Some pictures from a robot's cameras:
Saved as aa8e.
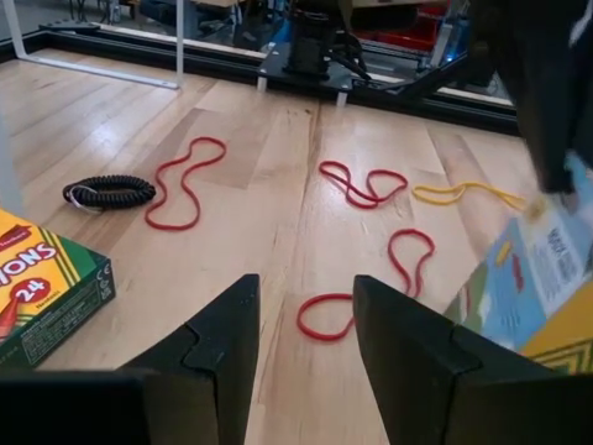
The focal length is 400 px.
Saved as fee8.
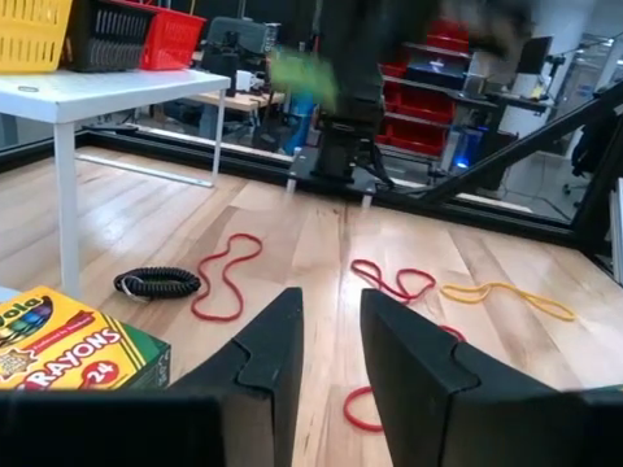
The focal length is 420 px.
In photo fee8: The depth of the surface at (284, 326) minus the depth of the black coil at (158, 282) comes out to -22.5 centimetres.
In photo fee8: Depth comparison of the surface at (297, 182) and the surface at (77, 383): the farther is the surface at (297, 182).
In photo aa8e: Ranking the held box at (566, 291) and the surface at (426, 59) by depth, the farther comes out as the surface at (426, 59).
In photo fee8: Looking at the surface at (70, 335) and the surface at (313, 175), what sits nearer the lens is the surface at (70, 335).
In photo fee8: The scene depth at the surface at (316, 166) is 60.5 centimetres.
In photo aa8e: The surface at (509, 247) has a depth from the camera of 17.7 centimetres.
